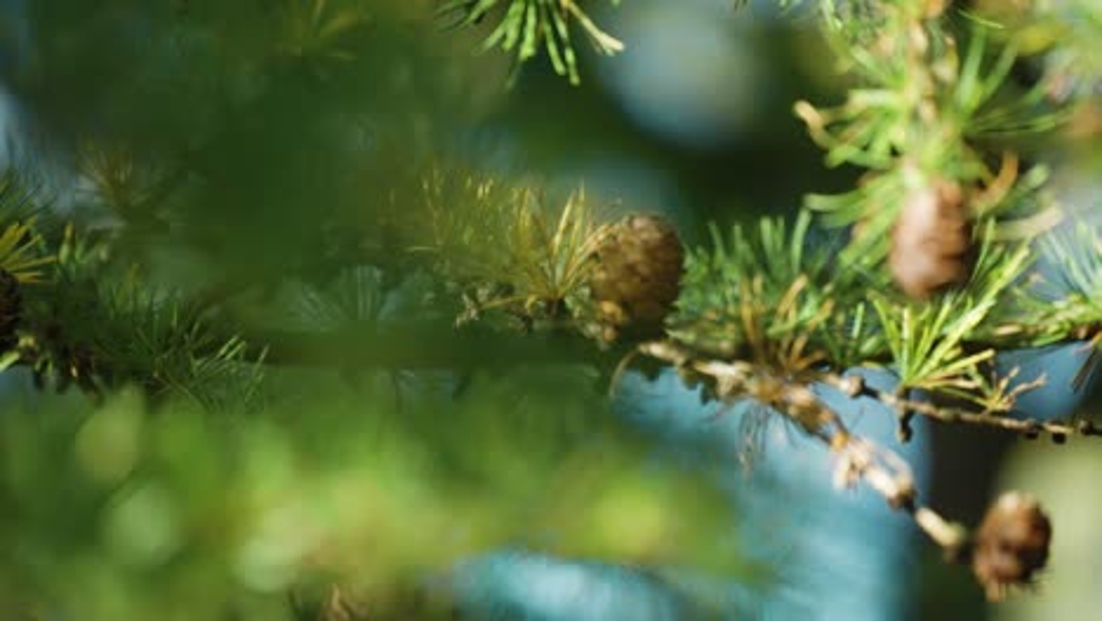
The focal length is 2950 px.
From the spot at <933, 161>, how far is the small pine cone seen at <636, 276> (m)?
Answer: around 0.13 meters
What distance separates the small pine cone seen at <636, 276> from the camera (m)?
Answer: around 0.71 meters
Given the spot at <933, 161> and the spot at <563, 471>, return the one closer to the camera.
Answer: the spot at <933, 161>
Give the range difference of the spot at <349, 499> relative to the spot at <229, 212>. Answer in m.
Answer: around -0.25 meters
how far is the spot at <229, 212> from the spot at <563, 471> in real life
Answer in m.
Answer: around 0.19 meters
